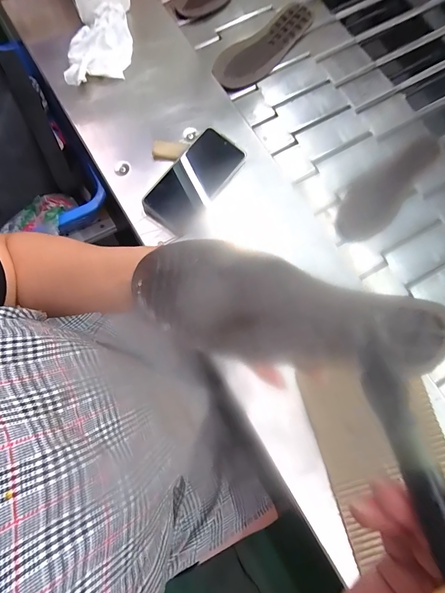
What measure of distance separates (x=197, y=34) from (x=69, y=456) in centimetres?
76.7

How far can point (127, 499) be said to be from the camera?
192 mm

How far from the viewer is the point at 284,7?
2.206 feet

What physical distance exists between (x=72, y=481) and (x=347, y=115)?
70.6cm

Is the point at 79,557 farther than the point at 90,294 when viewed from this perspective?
No

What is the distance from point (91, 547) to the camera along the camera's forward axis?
0.165 m

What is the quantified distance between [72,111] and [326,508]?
2.277ft

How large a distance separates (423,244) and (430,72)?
1.265ft

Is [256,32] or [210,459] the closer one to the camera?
[210,459]

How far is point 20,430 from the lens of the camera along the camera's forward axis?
0.157 meters

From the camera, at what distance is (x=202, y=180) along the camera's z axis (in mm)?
502

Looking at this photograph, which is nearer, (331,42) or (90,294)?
(90,294)

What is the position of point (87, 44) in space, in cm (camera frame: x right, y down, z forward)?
(-22.1, -39.7, 48.9)

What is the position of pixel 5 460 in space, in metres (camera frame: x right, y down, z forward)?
(-0.112, 0.085, 0.144)

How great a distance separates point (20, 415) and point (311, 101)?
0.683m

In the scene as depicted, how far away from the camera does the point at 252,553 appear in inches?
36.28

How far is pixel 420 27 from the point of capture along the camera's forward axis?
2.390 ft

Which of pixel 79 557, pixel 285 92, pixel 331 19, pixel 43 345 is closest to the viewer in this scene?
pixel 79 557

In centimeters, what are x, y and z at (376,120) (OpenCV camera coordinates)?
(27.0, -31.9, 62.9)

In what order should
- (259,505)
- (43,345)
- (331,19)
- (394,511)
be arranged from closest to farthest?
(394,511) < (43,345) < (259,505) < (331,19)

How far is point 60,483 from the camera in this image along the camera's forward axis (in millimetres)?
161

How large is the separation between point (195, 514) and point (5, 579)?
14.81 inches

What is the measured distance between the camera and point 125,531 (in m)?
0.187
